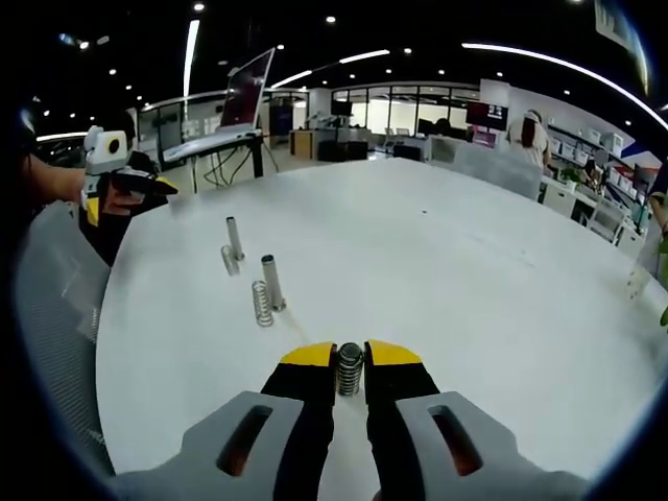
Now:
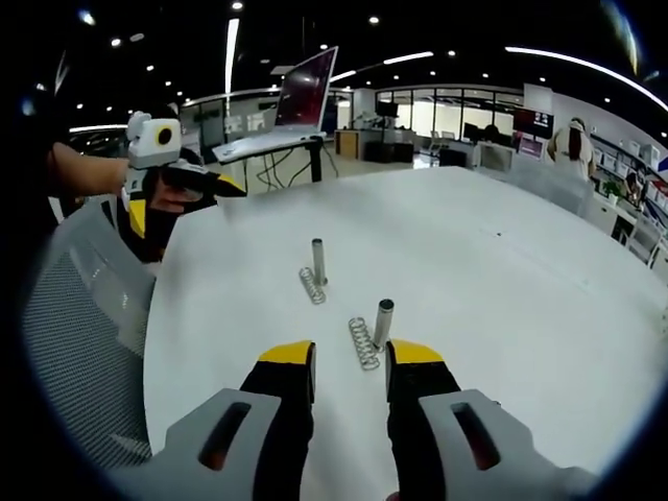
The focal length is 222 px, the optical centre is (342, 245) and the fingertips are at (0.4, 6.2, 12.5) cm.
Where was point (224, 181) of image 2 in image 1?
[162, 181]
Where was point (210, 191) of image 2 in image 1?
[152, 192]
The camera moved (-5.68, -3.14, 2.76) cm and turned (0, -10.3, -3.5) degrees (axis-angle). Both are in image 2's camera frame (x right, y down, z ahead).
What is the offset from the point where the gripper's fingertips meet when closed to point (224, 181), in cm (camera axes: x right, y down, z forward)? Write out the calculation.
Same point in image 1: (162, 181)
Lens distortion: too large to triangulate
Depth by eye ≈ 26.1 cm
Right of the camera ≈ -15.9 cm
Down from the camera ≈ -8.7 cm
From the fingertips = (right, down, depth) − fingertips = (-15.9, -8.7, 26.1) − (0.4, 6.2, 12.5) = (-16.3, -14.9, 13.6) cm
Between the fingers? no
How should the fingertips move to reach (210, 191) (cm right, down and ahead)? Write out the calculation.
Same point in image 1: (152, 192)
Lens distortion: too large to triangulate
Depth by eye ≈ 25.7 cm
Right of the camera ≈ -18.0 cm
Down from the camera ≈ -7.3 cm
From the fingertips = (right, down, depth) − fingertips = (-18.0, -7.3, 25.7) − (0.4, 6.2, 12.5) = (-18.4, -13.5, 13.2) cm
Between the fingers? no
